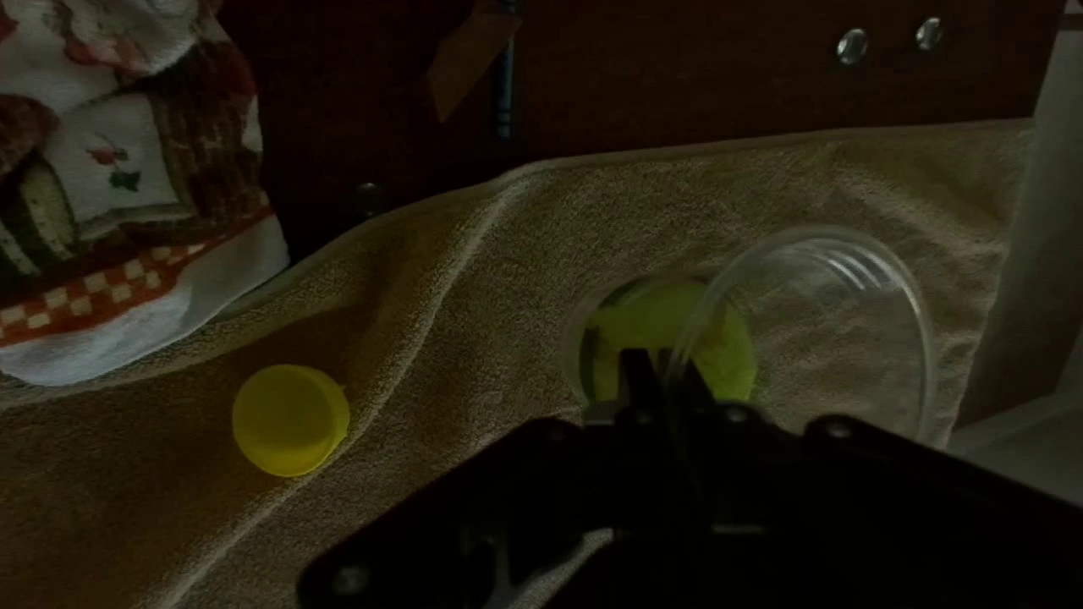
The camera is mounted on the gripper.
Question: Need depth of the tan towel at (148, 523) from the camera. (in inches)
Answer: 14.2 in.

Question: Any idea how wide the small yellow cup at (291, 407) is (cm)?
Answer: 6.0 cm.

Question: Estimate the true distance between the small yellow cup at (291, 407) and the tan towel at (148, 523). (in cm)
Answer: 12.1 cm.

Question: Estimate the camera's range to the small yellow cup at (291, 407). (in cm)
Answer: 33.6 cm.

